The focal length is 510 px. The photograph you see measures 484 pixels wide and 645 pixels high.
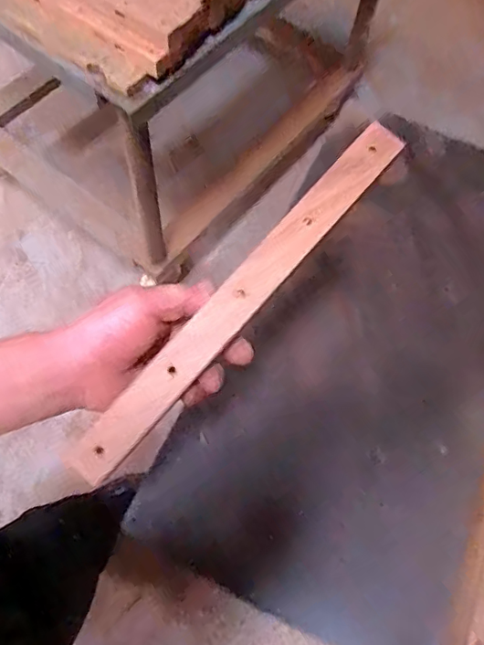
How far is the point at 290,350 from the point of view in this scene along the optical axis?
57.2 cm

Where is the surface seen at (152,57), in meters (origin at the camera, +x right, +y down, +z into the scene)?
(-0.137, -0.408, 0.790)

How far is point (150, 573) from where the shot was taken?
117.4 cm

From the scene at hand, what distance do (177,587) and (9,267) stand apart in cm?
95.1

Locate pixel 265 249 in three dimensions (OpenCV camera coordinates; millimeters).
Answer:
(17, -52, 368)

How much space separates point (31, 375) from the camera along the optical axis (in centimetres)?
34.1

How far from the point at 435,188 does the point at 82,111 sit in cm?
129.5

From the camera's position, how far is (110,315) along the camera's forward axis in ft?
1.128

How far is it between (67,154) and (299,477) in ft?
4.952

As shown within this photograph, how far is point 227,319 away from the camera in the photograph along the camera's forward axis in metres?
0.358

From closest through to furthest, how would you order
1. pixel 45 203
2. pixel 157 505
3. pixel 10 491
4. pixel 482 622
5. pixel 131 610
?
pixel 482 622 → pixel 157 505 → pixel 131 610 → pixel 10 491 → pixel 45 203

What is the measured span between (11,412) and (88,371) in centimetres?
5.6

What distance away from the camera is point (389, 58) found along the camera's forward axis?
2334mm

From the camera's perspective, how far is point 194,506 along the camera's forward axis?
1.688ft

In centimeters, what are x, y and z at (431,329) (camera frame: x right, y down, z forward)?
(22.0, 0.8, 59.6)

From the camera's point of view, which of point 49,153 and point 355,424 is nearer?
point 355,424

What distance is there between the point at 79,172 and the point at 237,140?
0.573 m

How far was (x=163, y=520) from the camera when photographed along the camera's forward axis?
50.4 cm

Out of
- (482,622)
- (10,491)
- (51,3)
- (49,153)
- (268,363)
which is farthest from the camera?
(49,153)

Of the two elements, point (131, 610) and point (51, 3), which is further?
point (131, 610)

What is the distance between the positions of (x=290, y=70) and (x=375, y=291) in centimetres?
142.0

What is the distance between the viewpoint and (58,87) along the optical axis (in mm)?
1477

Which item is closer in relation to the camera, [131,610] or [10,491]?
[131,610]
